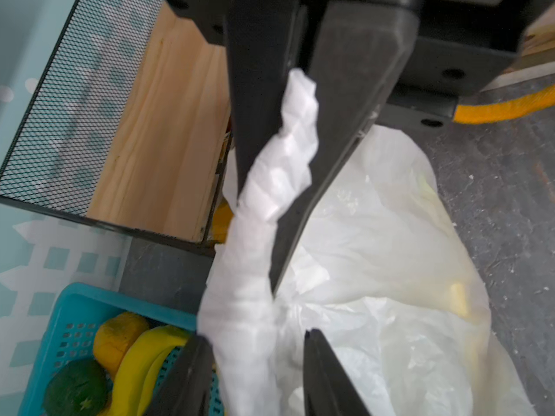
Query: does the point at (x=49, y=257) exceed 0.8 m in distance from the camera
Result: No.
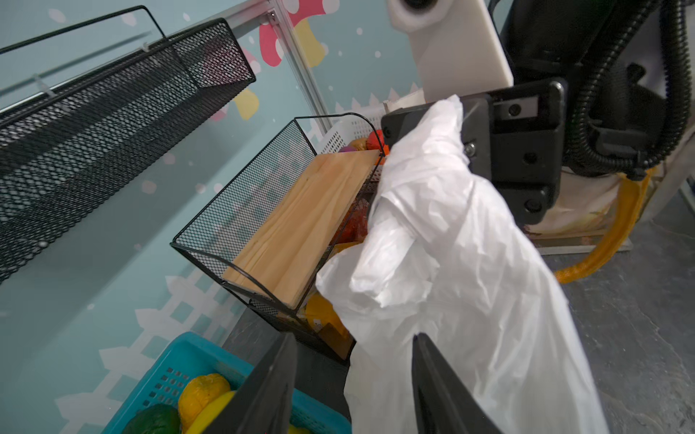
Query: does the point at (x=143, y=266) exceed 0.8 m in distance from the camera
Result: No.
